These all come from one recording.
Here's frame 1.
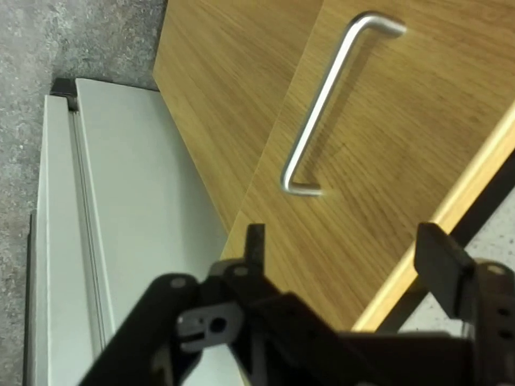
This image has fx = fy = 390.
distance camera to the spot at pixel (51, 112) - 0.707 m
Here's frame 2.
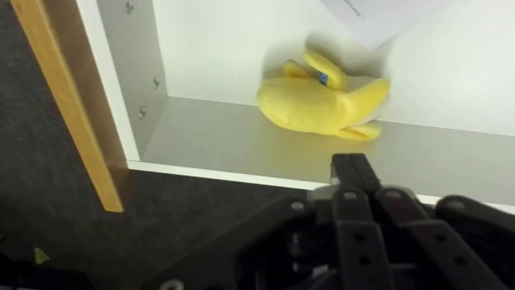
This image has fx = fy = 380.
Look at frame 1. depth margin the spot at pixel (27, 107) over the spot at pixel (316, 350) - 0.790 m
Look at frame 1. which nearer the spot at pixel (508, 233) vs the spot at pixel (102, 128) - the spot at pixel (508, 233)
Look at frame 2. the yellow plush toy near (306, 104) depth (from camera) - 0.356 m
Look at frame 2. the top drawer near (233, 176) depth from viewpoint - 0.369 m
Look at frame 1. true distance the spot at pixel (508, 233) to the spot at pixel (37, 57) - 0.909 m
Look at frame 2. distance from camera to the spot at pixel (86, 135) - 0.296 m
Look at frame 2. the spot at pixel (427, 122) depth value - 0.401 m
